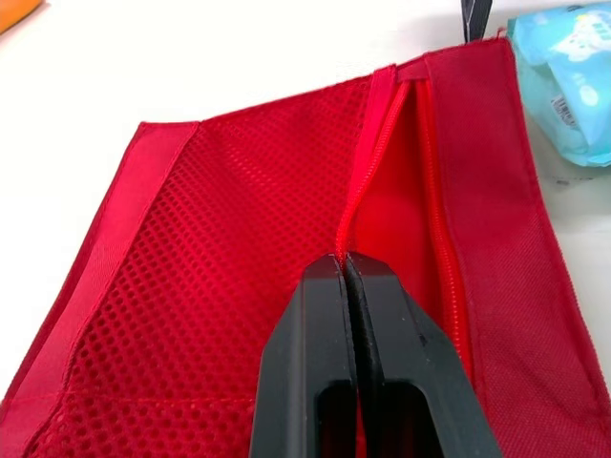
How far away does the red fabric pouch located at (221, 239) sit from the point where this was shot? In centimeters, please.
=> 13.6 cm
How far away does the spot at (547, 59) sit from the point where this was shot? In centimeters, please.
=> 15.4 cm
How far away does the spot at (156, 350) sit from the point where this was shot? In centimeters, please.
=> 11.5 cm
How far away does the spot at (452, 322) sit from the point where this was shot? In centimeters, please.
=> 9.9 cm
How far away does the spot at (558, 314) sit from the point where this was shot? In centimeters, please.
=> 9.9 cm
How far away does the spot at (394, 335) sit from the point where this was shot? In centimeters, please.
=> 6.4 cm
